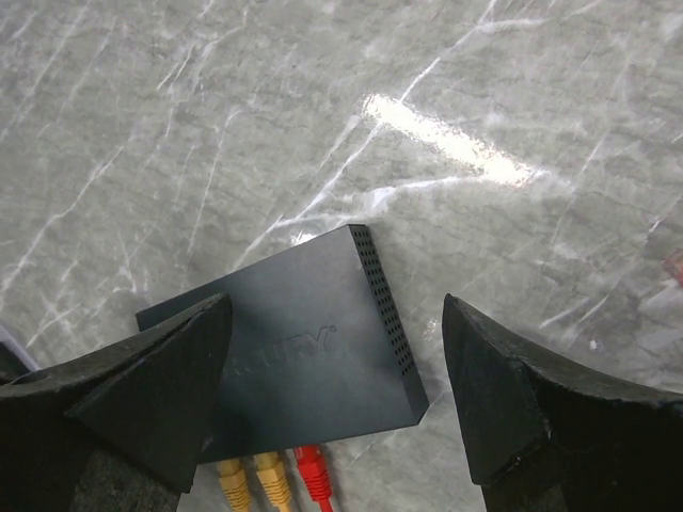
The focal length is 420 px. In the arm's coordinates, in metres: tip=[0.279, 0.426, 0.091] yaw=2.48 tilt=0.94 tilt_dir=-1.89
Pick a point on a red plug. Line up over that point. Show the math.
Red plug: pixel (312, 464)
Going straight down, the gripper lands at: (402, 287)
Error right in the image: about -0.045 m
Error up in the image: about -0.096 m
Image right, in the arm's axes = (cos(yaw), sin(yaw)) = (cos(2.48), sin(2.48)) = (-0.789, 0.614)
Image up, in the arm's axes = (-sin(yaw), cos(yaw)) = (-0.614, -0.789)
Move = error right * image right + error up * image up = -0.045 * (-0.789, 0.614) + (-0.096) * (-0.614, -0.789) = (0.094, 0.048) m
New position = tip + move = (0.279, 0.426) + (0.094, 0.048) = (0.373, 0.474) m
Distance to move = sqrt(0.094^2 + 0.048^2) = 0.106 m
Lined up before moving (within 0.02 m)? 0.106 >= 0.02, so no
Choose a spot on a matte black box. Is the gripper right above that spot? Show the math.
Matte black box: pixel (321, 370)
Going straight down, the gripper lands at: (402, 287)
Error right in the image: about -0.034 m
Error up in the image: about -0.041 m
Image right, in the arm's axes = (cos(yaw), sin(yaw)) = (cos(2.48), sin(2.48)) = (-0.789, 0.614)
Image up, in the arm's axes = (-sin(yaw), cos(yaw)) = (-0.614, -0.789)
Move = error right * image right + error up * image up = -0.034 * (-0.789, 0.614) + (-0.041) * (-0.614, -0.789) = (0.052, 0.011) m
New position = tip + move = (0.279, 0.426) + (0.052, 0.011) = (0.331, 0.437) m
Distance to move = sqrt(0.052^2 + 0.011^2) = 0.053 m
Lined up (within 0.02 m)? 0.053 >= 0.02, so no
